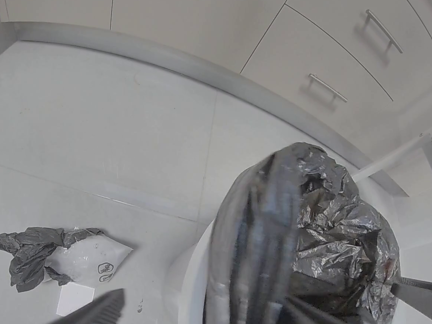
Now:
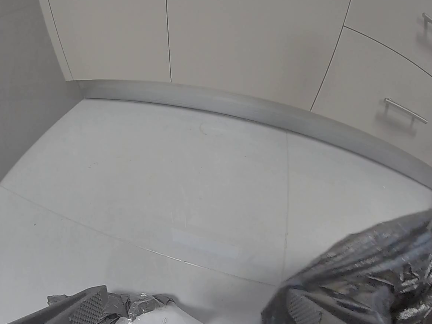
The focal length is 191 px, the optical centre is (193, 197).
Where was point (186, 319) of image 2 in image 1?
[114, 244]
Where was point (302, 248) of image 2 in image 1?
[217, 191]
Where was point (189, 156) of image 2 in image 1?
[120, 104]
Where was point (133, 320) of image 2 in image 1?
[68, 248]
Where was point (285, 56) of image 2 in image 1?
[223, 21]
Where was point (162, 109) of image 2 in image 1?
[98, 55]
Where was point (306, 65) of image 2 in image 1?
[242, 32]
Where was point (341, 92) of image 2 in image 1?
[271, 62]
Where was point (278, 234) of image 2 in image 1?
[196, 177]
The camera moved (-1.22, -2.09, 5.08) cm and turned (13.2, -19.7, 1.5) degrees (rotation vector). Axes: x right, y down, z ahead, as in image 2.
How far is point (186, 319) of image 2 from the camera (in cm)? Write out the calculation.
Same point in image 1: (114, 244)
Lens distortion: too large to triangulate
Depth by eye ~ 21.7 cm
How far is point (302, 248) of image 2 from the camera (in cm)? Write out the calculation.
Same point in image 1: (217, 191)
Lens distortion: too large to triangulate
Depth by eye ~ 33.9 cm
